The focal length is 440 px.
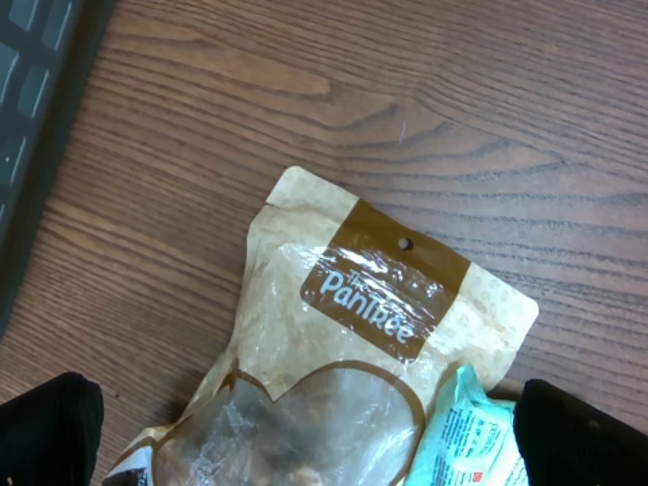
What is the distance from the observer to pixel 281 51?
0.25 meters

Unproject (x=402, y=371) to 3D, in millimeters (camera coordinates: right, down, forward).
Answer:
(40, 66, 225)

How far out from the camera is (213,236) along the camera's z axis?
0.25 m

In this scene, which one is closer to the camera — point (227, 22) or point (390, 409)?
point (390, 409)

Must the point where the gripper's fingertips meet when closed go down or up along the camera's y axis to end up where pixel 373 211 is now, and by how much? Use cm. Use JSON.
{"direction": "up", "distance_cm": 5.1}

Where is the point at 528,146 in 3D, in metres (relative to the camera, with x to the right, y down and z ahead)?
(0.109, -0.052, 0.238)

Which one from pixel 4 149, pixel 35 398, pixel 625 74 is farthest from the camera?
pixel 625 74

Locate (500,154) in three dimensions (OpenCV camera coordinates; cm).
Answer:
(9.4, -4.7, 24.0)

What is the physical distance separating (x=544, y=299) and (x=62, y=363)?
0.926 ft

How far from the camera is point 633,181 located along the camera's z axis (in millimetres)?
233

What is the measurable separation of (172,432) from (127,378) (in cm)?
6.1

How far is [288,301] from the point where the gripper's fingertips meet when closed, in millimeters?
126

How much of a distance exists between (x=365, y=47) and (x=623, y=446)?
0.23 m

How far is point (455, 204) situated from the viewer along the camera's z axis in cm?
24.1

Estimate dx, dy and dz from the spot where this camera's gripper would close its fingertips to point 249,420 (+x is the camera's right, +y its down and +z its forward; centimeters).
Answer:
(-3.1, 5.1, 11.4)

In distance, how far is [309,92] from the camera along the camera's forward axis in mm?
250

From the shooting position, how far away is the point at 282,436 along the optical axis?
0.22 meters

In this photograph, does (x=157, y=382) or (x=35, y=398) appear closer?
(x=35, y=398)

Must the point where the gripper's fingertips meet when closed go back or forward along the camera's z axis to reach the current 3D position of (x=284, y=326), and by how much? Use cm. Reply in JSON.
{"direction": "forward", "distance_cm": 12.3}

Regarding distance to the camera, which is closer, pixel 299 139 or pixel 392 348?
pixel 392 348

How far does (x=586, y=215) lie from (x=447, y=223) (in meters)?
0.07

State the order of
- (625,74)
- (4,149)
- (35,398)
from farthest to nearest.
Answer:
(625,74) → (4,149) → (35,398)

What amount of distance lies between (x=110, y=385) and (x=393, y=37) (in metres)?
0.26

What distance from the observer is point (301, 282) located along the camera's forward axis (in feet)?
0.73

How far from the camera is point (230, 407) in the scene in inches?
8.13

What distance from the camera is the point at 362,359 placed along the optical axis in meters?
0.23

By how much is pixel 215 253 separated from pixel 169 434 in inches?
3.88
